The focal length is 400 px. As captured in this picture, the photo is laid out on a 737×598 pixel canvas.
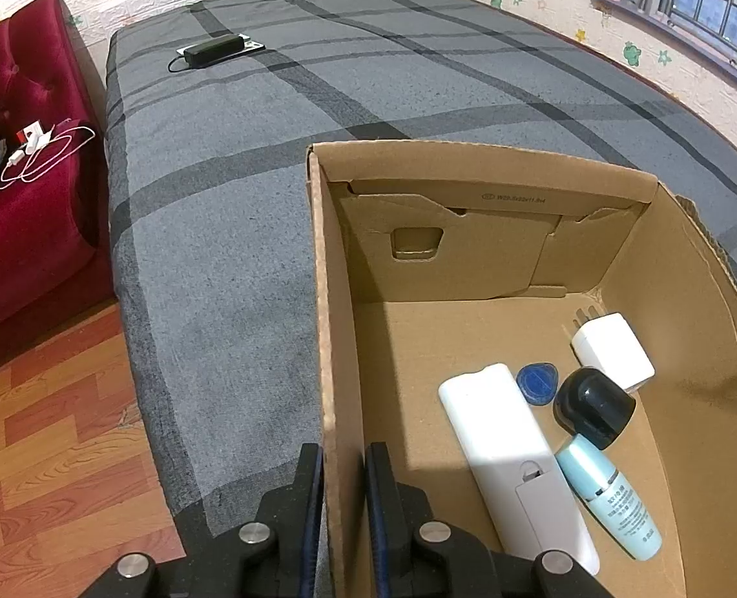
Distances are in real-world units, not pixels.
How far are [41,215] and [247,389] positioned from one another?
882 mm

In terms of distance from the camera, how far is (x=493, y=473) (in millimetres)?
178

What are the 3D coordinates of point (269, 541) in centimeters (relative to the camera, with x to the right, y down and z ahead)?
(-2.0, 4.9, 6.9)

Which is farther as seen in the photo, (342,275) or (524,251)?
(524,251)

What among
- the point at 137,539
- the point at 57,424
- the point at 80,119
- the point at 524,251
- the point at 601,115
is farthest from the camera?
the point at 80,119

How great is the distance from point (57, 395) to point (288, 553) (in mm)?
1082

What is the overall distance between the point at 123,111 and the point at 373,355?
595 mm

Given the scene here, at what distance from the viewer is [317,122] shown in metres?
0.43

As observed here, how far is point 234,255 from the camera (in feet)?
0.94

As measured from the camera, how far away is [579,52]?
794 mm

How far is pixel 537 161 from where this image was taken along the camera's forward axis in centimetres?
19.0

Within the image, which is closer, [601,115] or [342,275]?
[342,275]

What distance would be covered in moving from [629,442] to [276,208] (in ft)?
1.05

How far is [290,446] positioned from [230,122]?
0.41 meters

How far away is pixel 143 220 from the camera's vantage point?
12.66 inches

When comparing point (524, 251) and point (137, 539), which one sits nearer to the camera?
point (524, 251)

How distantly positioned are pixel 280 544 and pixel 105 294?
43.46 inches

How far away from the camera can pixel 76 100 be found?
37.10 inches

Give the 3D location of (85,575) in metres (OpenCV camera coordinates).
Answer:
(-0.601, 0.569, 0.525)

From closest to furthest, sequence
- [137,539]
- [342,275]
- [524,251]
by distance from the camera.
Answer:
1. [342,275]
2. [524,251]
3. [137,539]

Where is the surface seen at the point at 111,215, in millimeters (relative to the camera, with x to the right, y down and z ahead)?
(-273, -100, 358)

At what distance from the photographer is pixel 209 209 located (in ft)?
1.06

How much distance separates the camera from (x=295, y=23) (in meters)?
0.83
